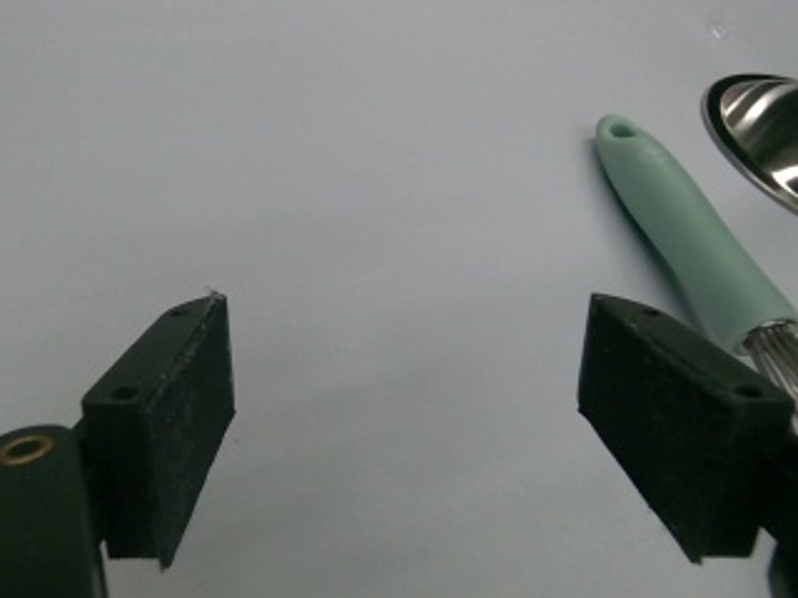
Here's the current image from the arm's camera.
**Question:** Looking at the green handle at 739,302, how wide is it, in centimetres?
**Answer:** 2.4 cm

